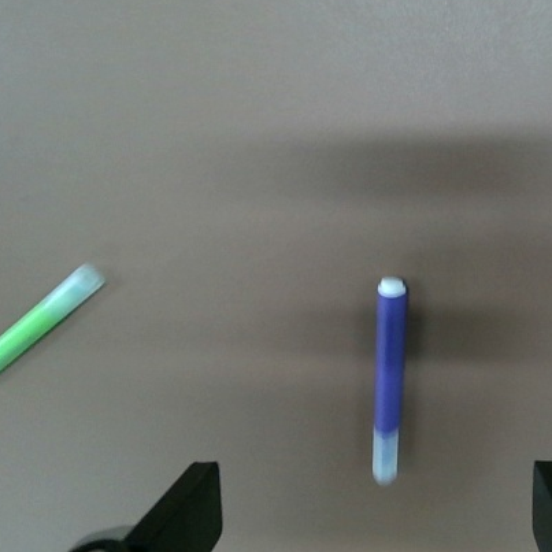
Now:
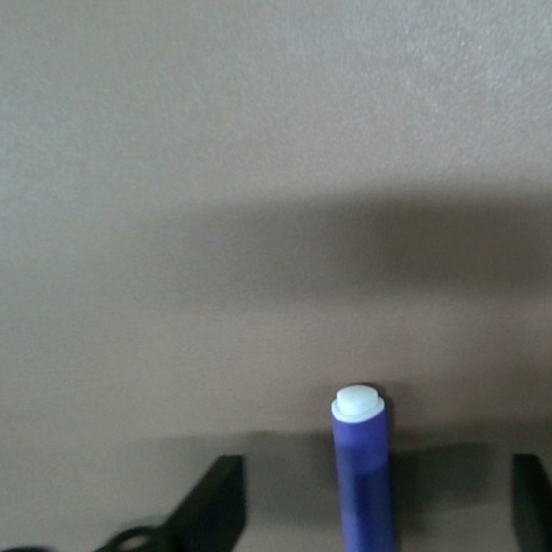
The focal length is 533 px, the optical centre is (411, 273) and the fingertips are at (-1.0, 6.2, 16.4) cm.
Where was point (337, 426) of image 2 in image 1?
[380, 299]
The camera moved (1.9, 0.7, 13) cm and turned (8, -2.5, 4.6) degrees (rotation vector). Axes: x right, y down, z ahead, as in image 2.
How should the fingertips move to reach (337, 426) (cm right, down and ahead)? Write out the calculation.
Same point in image 1: (380, 299)
Lens distortion: small
Without the rotation = (380, 299) rotated by (-8, 2.5, -4.6) degrees = (408, 376)
Shift in x = 408 - 337 = 71 px
Pixels from centre = 408 - 411 = -3 px
Depth = (focal length × move right - pixels from centre × move ahead) / shift = (533 × 1.9 - (-3) × 13) / 71 = (1012.7 - (-39)) / 71 = 1051.7 / 71 = 14.8 cm
Right of the camera = (x - centre x) × depth / focal length = (337 - 411) × 14.8 / 533 = -2.1 cm
Down from the camera = (y - centre y) × depth / focal length = (426 - 273) × 14.8 / 533 = 4.2 cm
From the fingertips = (right, down, depth) - fingertips = (-2.1, 4.2, 14.8) - (-1.0, 6.2, 16.4) = (-1.1, -2.0, -1.6) cm
Between the fingers? no
